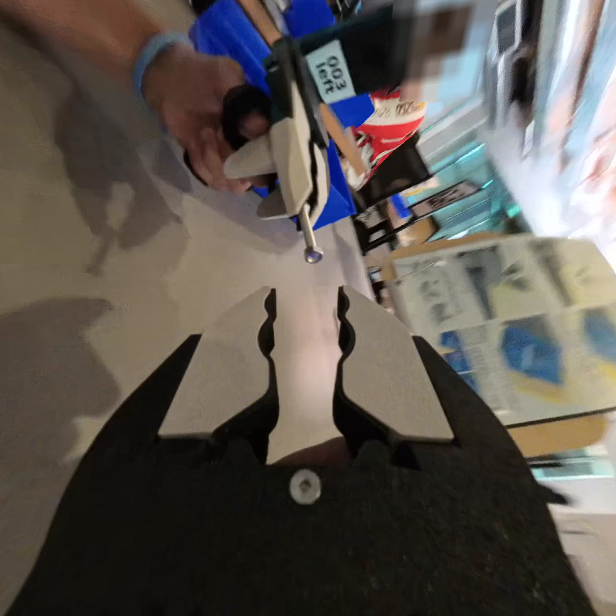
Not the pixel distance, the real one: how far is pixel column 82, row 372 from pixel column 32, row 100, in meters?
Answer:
Just about 0.210 meters.
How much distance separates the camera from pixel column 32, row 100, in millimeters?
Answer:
Depth: 194 millimeters.
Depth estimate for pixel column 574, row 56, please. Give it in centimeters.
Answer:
The depth is 288.2 centimeters.
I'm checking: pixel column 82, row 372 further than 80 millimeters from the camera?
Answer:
yes
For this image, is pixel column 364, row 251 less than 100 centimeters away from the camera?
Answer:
no
